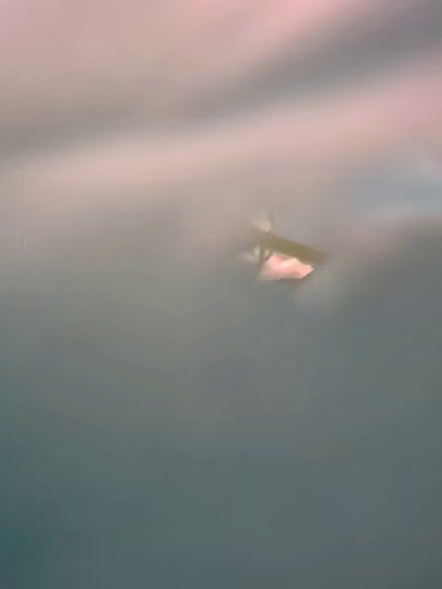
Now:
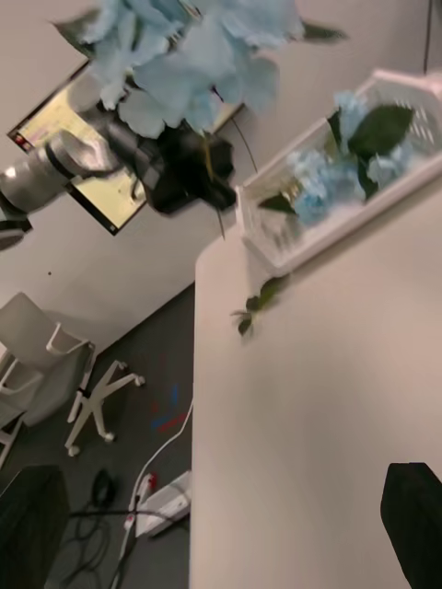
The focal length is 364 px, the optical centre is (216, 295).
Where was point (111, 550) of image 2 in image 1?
out of view
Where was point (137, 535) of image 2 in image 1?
out of view
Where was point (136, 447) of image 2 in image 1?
out of view
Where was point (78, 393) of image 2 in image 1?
out of view
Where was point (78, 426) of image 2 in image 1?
out of view
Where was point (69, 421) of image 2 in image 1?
out of view
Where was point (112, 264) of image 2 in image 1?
out of view
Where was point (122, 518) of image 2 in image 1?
out of view
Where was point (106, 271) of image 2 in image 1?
out of view
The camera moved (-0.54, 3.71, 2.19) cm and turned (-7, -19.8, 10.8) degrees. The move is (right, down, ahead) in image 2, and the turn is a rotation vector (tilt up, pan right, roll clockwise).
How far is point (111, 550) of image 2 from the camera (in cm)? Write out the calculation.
Match in image 1: out of view, so can't triangulate
Depth: about 158.9 cm
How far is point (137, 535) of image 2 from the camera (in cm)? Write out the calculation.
Match in image 1: out of view, so can't triangulate
Depth: about 150.1 cm
